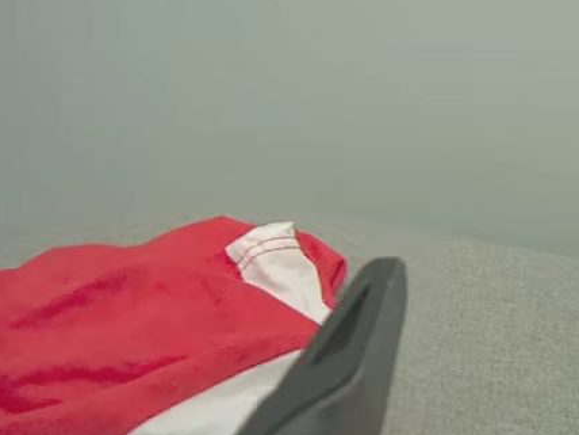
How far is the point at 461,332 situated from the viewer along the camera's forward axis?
0.327 metres

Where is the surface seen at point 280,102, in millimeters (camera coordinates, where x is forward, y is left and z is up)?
(737, 6, 120)

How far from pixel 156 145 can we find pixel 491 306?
529mm

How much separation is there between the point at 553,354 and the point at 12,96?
0.683 metres

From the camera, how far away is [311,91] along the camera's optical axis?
0.723m

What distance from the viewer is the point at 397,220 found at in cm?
75.6

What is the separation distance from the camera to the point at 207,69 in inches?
29.40

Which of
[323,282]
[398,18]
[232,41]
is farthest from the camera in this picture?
[232,41]

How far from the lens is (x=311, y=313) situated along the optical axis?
311 millimetres

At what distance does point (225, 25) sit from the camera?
2.360 feet

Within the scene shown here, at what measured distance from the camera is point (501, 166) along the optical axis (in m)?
0.693

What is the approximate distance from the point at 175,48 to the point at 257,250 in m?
0.471

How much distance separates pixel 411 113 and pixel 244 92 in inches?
6.88

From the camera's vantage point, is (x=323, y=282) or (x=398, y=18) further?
(x=398, y=18)

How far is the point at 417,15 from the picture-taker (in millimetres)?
656

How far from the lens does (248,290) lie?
29.6 cm

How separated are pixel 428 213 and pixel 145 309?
51.8 centimetres

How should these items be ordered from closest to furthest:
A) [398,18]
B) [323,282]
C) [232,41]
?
[323,282] → [398,18] → [232,41]

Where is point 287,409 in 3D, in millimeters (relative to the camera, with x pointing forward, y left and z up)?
(82, 0, -23)

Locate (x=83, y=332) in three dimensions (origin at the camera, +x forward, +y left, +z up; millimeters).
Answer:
(255, 67, -39)

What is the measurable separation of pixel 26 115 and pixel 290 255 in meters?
0.582
